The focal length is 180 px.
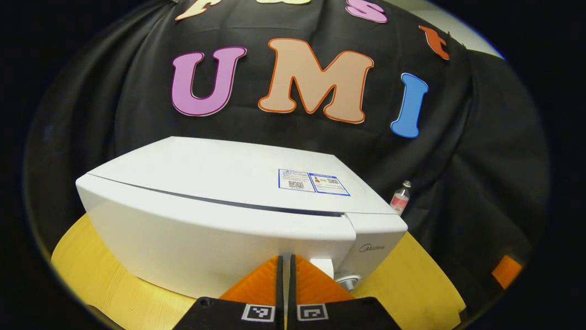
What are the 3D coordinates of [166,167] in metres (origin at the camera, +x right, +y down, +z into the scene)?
(-0.152, 0.000, 0.173)

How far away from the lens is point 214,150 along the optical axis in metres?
0.269

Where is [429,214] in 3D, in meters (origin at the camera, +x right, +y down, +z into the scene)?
(0.716, 0.265, 0.681)

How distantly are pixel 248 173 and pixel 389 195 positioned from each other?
622mm

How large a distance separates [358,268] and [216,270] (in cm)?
15.6

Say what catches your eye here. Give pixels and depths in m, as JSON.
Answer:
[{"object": "microwave door", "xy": [221, 238], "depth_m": 0.114}]

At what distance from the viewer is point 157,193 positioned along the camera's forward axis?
4.81 inches

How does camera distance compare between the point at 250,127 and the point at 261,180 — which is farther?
the point at 250,127

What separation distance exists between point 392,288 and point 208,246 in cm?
40.7

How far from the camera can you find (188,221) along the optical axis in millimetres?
107

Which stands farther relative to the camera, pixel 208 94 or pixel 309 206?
pixel 208 94

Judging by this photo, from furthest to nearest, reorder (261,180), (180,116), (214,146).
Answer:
(180,116) → (214,146) → (261,180)

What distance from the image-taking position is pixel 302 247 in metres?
0.123

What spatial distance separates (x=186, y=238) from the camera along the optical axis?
0.369 feet

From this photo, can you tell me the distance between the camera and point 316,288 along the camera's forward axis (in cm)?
8.3

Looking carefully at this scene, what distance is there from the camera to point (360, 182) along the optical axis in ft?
0.787

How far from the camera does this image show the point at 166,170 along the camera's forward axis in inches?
6.52

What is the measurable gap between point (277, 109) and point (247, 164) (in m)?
0.336
